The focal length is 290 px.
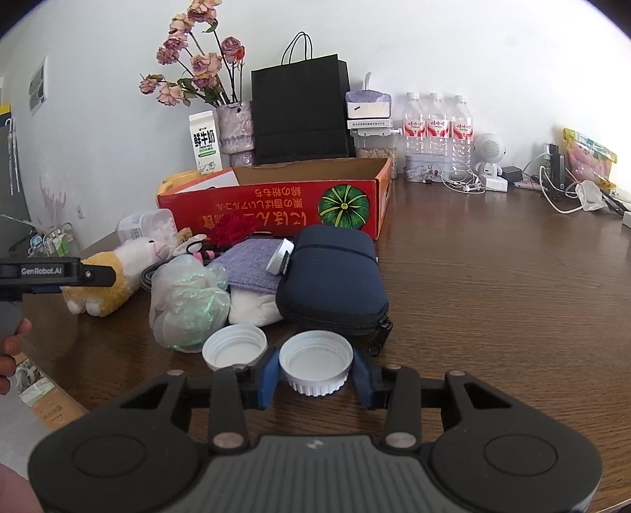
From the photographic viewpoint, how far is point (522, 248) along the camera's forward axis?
29.1cm

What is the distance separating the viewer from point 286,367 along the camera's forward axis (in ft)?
0.432

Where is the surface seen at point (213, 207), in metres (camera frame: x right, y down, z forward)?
(-0.137, -0.103, 0.365)

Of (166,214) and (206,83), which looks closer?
(166,214)

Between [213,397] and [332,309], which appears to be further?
[332,309]

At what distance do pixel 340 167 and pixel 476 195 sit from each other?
275 millimetres

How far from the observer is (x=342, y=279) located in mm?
186

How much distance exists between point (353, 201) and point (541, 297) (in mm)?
217

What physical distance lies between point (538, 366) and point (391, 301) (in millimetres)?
125

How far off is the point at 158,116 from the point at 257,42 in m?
0.487

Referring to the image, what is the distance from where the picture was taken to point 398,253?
298mm

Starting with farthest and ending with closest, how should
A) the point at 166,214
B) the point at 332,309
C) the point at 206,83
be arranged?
the point at 206,83, the point at 166,214, the point at 332,309

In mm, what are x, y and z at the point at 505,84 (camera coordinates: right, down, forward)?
(500, -529, 516)

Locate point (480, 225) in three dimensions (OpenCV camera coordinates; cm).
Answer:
(22.7, -8.2, 35.6)

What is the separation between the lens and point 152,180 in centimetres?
102.0

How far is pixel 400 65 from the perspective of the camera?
59.0 centimetres

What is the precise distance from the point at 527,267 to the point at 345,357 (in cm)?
24.5

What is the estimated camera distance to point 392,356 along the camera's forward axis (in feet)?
0.575

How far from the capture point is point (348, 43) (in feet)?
1.946

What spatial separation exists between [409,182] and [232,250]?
0.486 metres

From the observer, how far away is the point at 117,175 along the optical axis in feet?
3.512

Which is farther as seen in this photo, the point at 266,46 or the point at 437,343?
the point at 266,46

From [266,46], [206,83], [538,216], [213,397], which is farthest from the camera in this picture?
[266,46]
